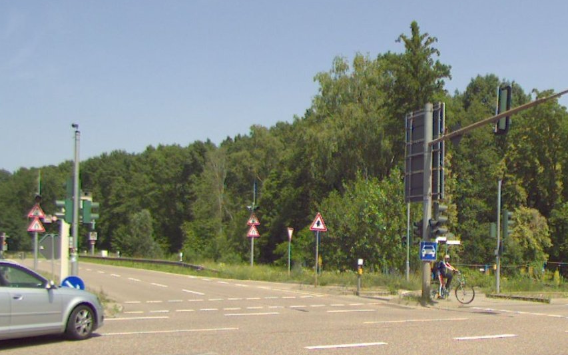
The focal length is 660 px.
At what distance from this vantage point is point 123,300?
68.6 feet

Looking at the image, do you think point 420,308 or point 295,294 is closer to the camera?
point 420,308

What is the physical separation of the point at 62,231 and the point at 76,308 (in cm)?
1292

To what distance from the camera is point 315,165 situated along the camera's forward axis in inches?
2608

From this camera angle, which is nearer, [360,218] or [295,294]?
[295,294]

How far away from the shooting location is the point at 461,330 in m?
12.2

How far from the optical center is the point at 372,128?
2631 inches

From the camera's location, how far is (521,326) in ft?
42.3

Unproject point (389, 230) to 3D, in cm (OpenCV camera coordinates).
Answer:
(695, 327, 4263)

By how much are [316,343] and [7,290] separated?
4.87 m

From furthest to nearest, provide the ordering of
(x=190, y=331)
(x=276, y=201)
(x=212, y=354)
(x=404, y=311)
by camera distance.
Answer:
(x=276, y=201), (x=404, y=311), (x=190, y=331), (x=212, y=354)

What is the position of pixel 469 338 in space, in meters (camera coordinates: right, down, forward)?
(3.25, 2.70, 11.06)

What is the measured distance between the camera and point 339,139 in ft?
211

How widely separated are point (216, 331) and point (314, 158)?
54.4 metres

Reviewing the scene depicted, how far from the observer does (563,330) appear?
12209 millimetres

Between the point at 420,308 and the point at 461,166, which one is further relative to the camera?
the point at 461,166

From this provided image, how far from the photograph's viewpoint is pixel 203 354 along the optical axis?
945 centimetres

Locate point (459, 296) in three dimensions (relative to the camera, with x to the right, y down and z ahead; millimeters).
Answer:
(6133, 3979, 22148)

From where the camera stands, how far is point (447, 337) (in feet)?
36.8

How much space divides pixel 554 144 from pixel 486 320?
56.5m

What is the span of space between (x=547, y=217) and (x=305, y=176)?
28.6 meters

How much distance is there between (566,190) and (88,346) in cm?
5869

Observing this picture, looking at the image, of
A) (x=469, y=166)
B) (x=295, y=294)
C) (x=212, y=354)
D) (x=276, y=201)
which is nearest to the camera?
(x=212, y=354)
